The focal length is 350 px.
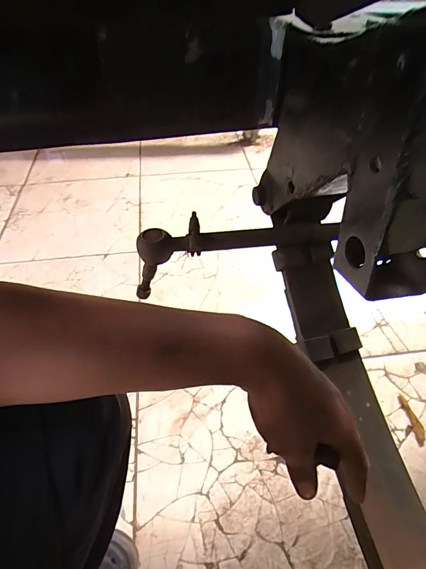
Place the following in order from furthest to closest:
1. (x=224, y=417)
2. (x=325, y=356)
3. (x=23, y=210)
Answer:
(x=23, y=210)
(x=224, y=417)
(x=325, y=356)

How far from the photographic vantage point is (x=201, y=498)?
56.6cm

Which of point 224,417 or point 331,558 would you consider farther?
point 224,417

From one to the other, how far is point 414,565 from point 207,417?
39.2 centimetres

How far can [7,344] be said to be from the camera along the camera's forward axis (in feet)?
0.655

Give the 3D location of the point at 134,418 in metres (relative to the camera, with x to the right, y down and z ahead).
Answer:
(-0.146, 0.250, 0.650)

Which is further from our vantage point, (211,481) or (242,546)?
(211,481)

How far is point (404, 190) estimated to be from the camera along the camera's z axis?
0.672ft

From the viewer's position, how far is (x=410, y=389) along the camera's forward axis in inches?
26.41

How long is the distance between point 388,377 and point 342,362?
37.9 cm

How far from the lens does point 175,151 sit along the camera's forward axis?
1.203 m

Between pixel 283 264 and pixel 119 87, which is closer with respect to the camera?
pixel 119 87

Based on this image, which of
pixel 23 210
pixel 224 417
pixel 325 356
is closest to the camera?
pixel 325 356

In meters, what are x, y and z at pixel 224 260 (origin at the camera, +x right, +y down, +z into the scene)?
(0.030, -0.062, 0.890)

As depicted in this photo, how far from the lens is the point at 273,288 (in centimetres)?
89.0

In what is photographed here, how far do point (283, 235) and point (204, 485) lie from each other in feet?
1.448

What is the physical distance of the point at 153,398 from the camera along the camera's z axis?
2.210ft

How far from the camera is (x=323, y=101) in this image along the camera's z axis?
0.266 m

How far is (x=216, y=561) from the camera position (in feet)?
1.676

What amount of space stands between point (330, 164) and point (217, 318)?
0.147 metres

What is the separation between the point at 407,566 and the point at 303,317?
24.3cm

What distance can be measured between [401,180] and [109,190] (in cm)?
100.7

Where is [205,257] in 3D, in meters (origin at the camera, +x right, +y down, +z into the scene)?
(-0.019, -0.070, 0.889)
